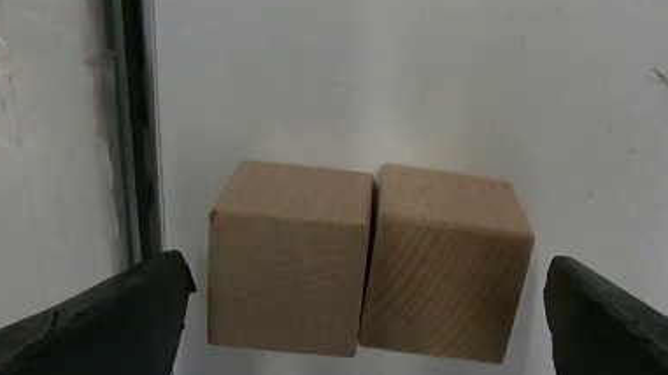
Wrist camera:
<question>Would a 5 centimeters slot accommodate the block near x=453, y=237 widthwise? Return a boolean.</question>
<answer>true</answer>
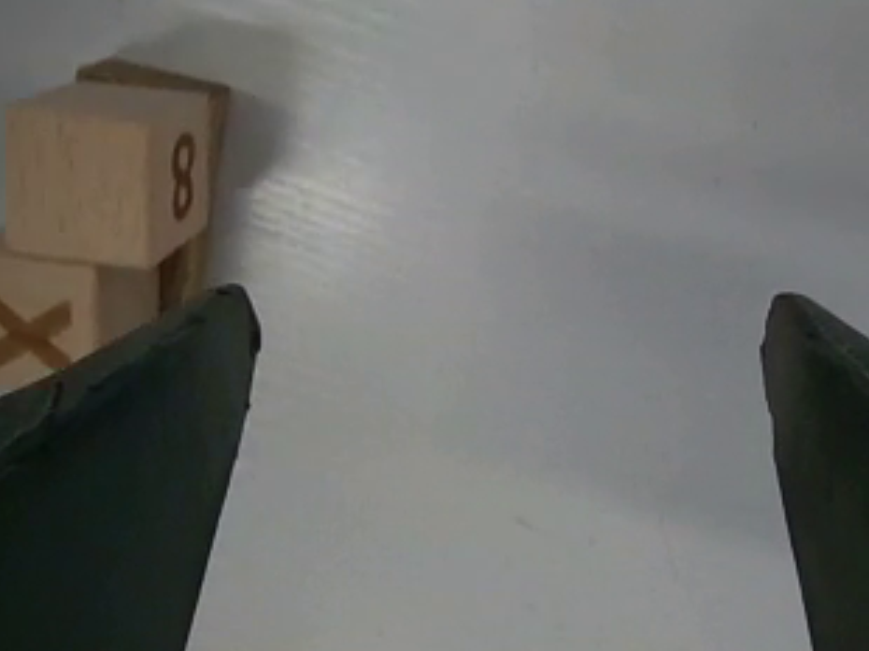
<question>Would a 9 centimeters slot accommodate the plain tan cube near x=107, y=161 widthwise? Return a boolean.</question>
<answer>true</answer>
